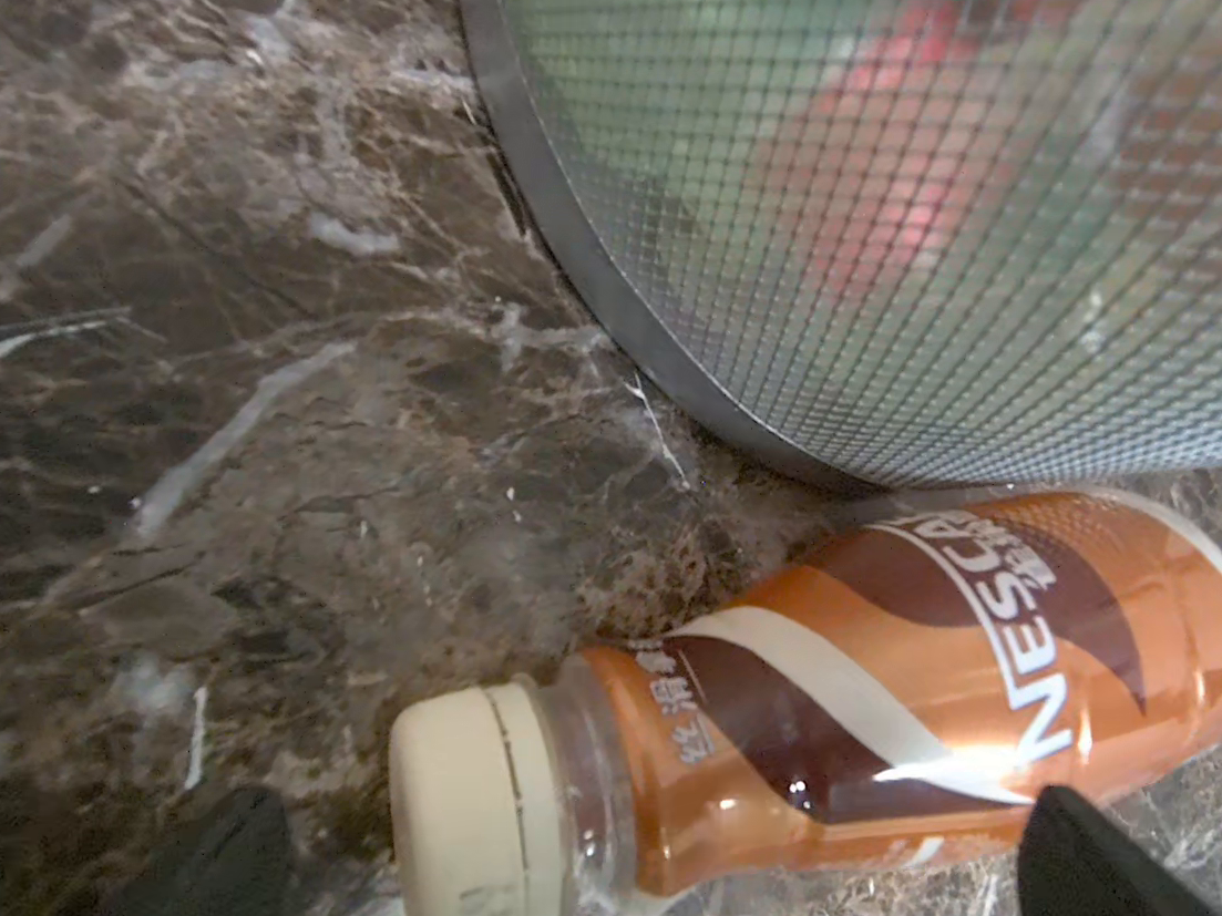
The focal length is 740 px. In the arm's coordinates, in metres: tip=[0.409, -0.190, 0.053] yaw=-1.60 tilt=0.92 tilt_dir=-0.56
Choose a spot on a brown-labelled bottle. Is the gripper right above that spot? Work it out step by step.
Brown-labelled bottle: pixel (987, 652)
Going straight down, the gripper lands at: (612, 829)
Gap right in the picture ≈ 0.058 m
Gap up in the picture ≈ 0.021 m
Picture right, in the arm's axes = (cos(yaw), sin(yaw)) = (cos(-1.60), sin(-1.60)) = (-0.029, -1.000)
Picture up, in the arm's axes = (-sin(yaw), cos(yaw)) = (1.000, -0.029)
Move = gap right × picture right + gap up × picture up = 0.058 × (-0.029, -1.000) + 0.021 × (1.000, -0.029) = (0.019, -0.059) m
New position = tip + move = (0.409, -0.190) + (0.019, -0.059) = (0.428, -0.249) m
Distance to move = √(0.019² + (-0.059)²) = 0.062 m
Lined up (within 0.02 m)? 0.062 ≥ 0.02, so no
